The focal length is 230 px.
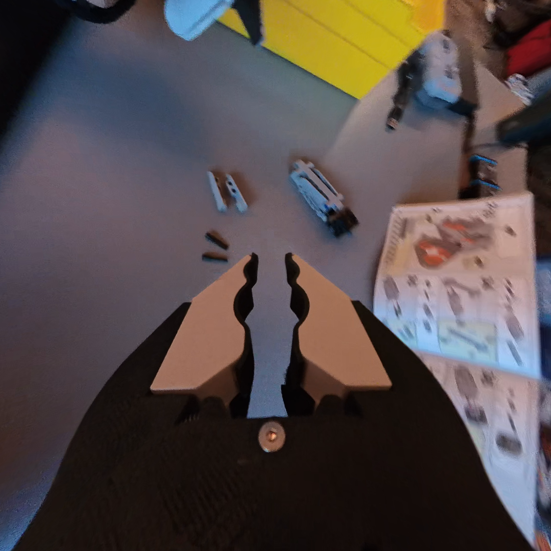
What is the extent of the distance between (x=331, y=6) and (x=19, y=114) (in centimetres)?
28.4

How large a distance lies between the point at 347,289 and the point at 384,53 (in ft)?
0.85

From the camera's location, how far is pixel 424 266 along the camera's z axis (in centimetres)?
24.9

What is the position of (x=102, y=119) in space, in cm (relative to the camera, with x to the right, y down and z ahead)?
(-15.0, -13.6, 20.1)

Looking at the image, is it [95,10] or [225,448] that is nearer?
[225,448]

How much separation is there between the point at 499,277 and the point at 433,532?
9.62 inches

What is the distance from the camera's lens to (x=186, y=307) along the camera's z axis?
9.2 cm

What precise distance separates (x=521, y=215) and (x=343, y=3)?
264 mm

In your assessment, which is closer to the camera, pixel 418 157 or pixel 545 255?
pixel 545 255

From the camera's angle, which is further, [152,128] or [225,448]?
[152,128]

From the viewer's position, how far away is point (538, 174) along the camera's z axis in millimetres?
1914

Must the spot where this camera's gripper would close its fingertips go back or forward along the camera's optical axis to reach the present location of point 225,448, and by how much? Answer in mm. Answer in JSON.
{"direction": "back", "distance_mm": 105}

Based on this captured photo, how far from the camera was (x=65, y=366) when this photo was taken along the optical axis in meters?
0.17

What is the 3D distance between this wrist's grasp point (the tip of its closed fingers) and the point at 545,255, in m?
0.25

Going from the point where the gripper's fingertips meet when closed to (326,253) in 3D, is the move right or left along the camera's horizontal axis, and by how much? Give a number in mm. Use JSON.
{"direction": "right", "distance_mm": 60}

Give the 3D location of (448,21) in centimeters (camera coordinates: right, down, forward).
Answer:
(127.6, -188.1, 170.9)

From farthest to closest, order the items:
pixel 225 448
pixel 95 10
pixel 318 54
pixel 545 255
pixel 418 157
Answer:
1. pixel 418 157
2. pixel 318 54
3. pixel 545 255
4. pixel 95 10
5. pixel 225 448

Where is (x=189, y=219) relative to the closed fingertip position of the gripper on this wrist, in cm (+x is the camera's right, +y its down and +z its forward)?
(-7.9, -3.9, 6.3)

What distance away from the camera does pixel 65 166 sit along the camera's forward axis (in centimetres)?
18.8

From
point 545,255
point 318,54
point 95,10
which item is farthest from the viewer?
point 318,54

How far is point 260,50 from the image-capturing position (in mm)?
268

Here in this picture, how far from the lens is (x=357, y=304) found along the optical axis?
0.09m

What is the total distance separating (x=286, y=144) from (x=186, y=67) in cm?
12.3

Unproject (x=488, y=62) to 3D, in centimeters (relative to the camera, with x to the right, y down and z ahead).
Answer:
(170.6, -170.6, 184.8)

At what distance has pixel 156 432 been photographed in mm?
54

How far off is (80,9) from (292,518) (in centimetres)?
29.2

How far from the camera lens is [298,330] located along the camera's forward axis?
0.269 ft
